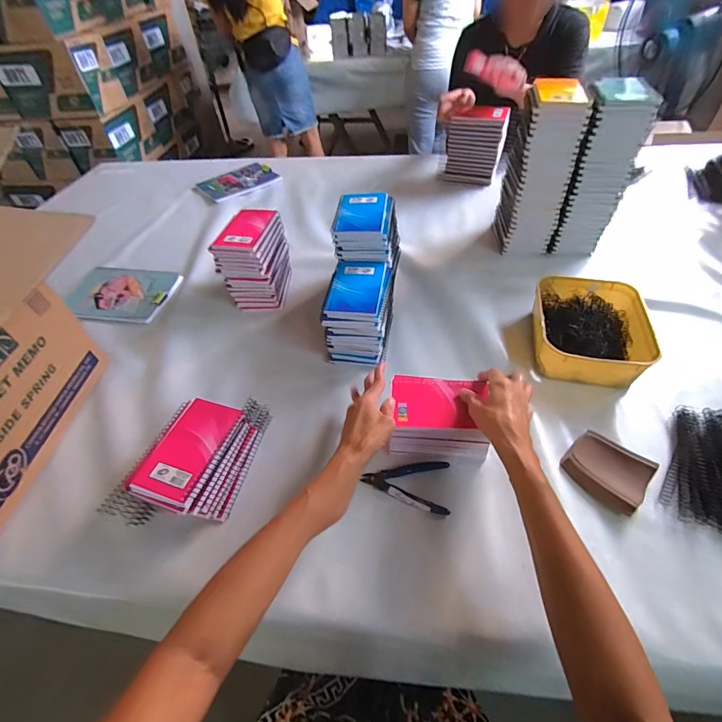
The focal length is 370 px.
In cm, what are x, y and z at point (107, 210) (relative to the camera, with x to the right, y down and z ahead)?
(-83.5, -49.7, 121.5)

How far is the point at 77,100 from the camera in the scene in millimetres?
1982

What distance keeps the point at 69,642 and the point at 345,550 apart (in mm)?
1387

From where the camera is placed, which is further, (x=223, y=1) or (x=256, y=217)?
(x=223, y=1)

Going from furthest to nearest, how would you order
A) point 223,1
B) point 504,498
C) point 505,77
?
1. point 223,1
2. point 505,77
3. point 504,498

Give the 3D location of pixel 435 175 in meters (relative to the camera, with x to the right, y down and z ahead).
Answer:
(0.215, -0.541, 1.092)

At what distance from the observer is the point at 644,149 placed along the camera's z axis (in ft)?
3.74

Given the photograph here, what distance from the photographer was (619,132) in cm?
65.0

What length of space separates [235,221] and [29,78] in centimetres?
227.8

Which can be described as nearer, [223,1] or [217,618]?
[217,618]

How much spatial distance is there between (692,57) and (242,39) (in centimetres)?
204.3

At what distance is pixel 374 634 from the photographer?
406mm

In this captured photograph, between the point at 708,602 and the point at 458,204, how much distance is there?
90.7 cm

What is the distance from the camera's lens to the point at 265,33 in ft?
6.20

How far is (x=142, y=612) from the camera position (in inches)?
16.83

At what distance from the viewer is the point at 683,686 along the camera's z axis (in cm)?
37.2

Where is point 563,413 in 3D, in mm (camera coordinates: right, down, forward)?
(296, 77, 553)

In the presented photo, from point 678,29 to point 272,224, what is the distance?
71.39 inches

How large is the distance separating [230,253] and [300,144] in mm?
2262

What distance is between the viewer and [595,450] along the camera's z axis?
506 mm

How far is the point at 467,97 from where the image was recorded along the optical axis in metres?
1.02

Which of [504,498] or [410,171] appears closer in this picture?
[504,498]

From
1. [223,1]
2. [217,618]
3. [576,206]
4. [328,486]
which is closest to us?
[217,618]
